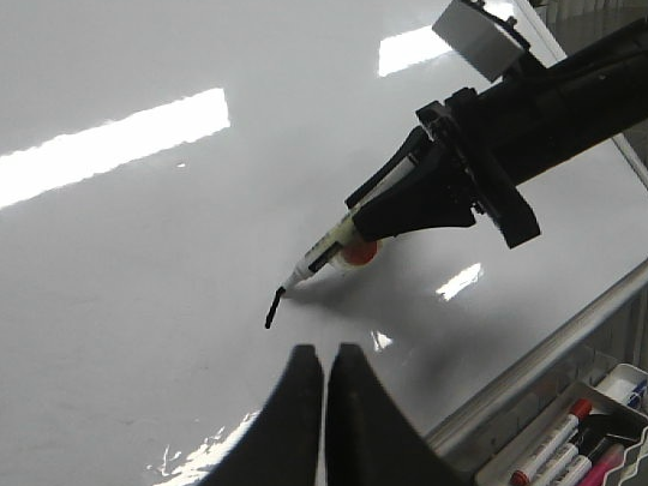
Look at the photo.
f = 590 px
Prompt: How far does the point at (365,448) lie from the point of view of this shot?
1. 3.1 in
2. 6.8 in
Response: 1

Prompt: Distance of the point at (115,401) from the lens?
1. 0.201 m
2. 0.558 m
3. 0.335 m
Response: 3

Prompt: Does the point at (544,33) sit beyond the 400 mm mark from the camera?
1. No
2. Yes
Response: 2

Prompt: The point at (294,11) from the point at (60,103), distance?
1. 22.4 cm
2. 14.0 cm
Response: 1

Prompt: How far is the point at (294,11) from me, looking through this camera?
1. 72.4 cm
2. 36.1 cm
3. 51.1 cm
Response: 3

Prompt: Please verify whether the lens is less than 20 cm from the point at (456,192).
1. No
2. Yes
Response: 1

